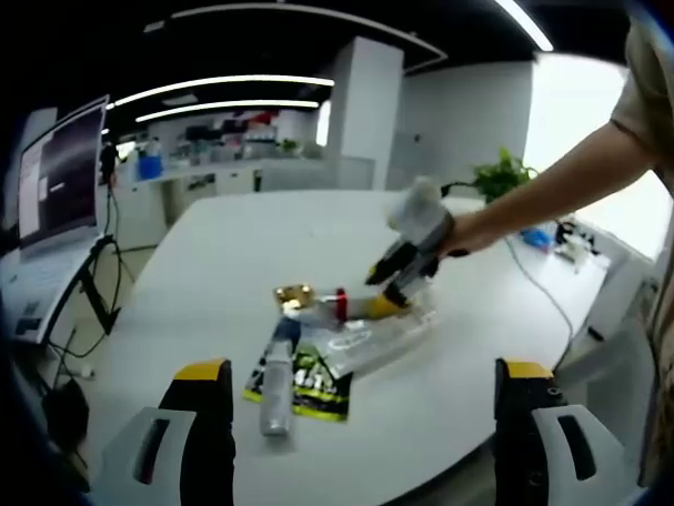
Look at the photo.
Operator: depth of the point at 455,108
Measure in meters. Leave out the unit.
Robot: 2.30
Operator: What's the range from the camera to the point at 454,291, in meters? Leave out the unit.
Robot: 0.42
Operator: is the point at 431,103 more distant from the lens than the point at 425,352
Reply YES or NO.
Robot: YES.
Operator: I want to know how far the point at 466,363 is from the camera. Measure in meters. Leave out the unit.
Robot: 0.26
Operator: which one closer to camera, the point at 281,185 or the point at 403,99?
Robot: point at 281,185
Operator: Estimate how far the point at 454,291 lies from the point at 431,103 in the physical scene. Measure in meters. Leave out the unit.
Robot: 3.27
